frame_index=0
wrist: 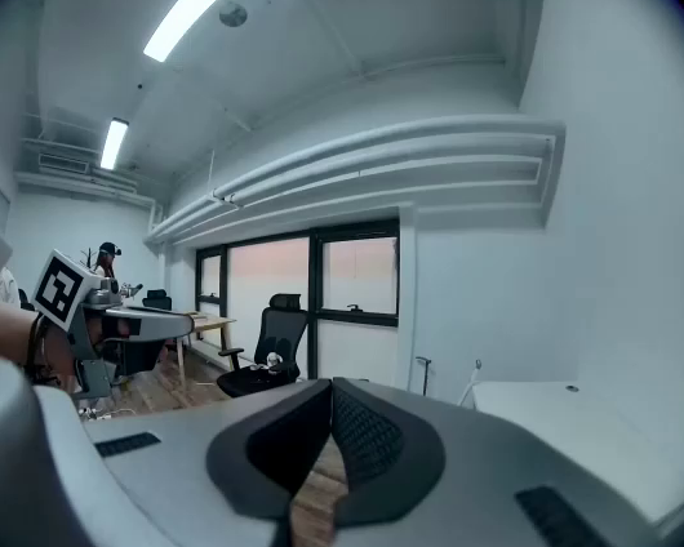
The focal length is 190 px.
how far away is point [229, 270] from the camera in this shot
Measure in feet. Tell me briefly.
Looks like 9.0ft.

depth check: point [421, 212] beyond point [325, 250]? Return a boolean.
False

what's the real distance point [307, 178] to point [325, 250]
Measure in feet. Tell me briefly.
roughly 2.7ft

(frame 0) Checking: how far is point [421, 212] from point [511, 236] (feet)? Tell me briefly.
Roughly 2.2ft.

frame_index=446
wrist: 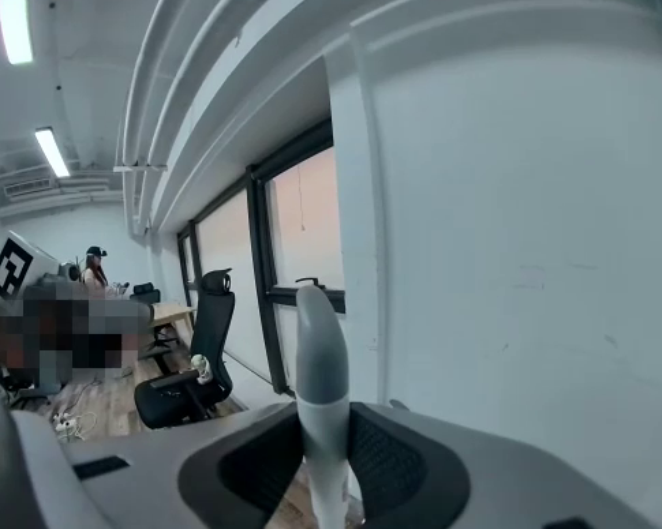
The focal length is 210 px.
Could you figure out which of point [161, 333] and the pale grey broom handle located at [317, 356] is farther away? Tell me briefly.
It would be point [161, 333].

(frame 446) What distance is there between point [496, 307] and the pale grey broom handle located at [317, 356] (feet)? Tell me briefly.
Straight line: 1.5ft.

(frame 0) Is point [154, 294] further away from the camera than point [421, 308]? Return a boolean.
True

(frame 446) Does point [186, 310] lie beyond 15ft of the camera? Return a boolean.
False

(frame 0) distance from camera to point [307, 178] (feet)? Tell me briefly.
Point [307, 178] sits about 4.6ft away.

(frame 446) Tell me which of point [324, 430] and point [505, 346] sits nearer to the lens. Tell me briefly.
Point [324, 430] is closest.

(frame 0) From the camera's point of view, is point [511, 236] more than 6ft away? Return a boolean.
False

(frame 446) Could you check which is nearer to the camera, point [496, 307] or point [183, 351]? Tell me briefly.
Point [496, 307] is nearer the lens.

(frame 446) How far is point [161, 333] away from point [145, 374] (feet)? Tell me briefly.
About 3.4ft.

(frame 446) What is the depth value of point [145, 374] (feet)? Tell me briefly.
Point [145, 374] sits about 5.7ft away.

